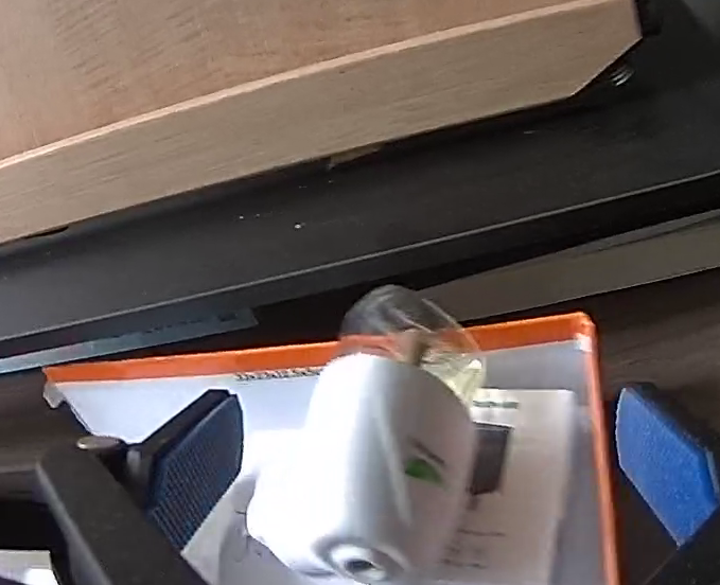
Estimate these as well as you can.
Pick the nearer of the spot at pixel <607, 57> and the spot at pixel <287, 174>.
spot at pixel <607, 57>

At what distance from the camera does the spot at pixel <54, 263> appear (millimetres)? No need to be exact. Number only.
328

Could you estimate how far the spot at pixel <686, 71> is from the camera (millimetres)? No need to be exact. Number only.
289

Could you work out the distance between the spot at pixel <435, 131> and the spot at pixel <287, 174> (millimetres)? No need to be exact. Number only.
62

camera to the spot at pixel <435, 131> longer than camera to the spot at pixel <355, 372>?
yes

